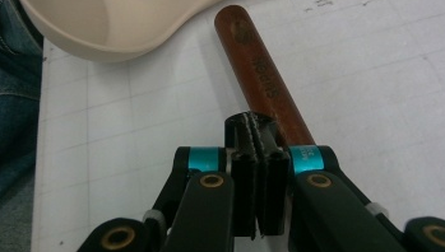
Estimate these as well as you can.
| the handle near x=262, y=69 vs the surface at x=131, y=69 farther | The surface at x=131, y=69. |
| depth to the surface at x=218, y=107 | 13.3 cm. |
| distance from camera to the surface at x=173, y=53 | 14.9 cm. |
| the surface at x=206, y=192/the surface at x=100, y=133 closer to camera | The surface at x=206, y=192. |
